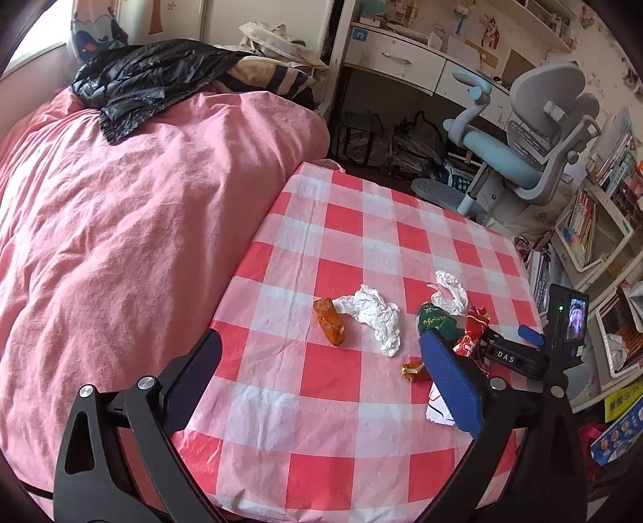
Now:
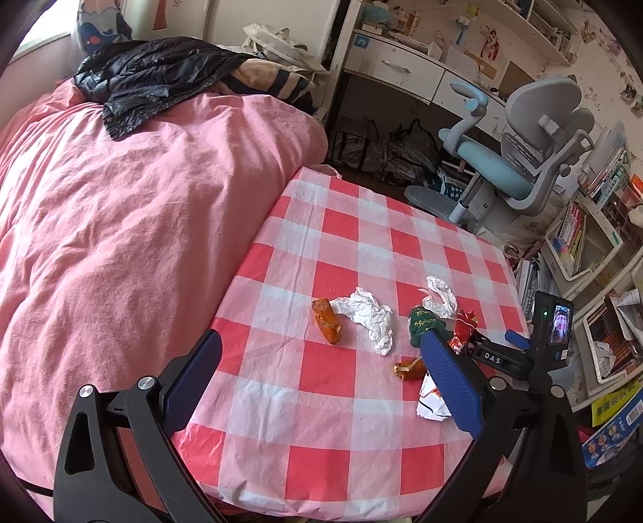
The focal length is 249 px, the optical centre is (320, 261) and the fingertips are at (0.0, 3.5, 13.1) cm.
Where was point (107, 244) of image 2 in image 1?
[102, 248]
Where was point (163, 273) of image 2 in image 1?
[158, 276]
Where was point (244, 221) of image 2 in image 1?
[242, 220]
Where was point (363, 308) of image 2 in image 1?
[369, 306]
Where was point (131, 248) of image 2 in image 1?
[125, 252]
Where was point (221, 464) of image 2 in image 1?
[219, 472]
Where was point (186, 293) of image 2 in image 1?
[182, 296]
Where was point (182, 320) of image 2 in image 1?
[178, 324]
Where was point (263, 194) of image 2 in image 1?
[262, 190]
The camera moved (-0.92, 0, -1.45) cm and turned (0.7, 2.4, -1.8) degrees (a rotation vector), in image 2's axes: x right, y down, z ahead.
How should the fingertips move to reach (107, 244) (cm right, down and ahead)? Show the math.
Match in image 1: (102, 248)
Lens distortion: too large to triangulate
Depth by eye: about 18.1 cm
Right of the camera: about -21.4 cm
Down from the camera: about -1.7 cm
From the fingertips = (right, down, depth) - fingertips = (-21.4, -1.7, 18.1) - (0.0, 3.5, 13.1) = (-21.4, -5.2, 5.0) cm
Would closing now pinch that exact spot? no
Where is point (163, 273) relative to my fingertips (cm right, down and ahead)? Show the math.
Match in image 1: (158, 276)
Lens distortion: too large to triangulate
Depth by eye: about 20.2 cm
Right of the camera: about -14.8 cm
Down from the camera: about 1.1 cm
From the fingertips = (right, down, depth) - fingertips = (-14.8, 1.1, 20.2) - (0.0, 3.5, 13.1) = (-14.8, -2.4, 7.1) cm
Would closing now pinch that exact spot? no
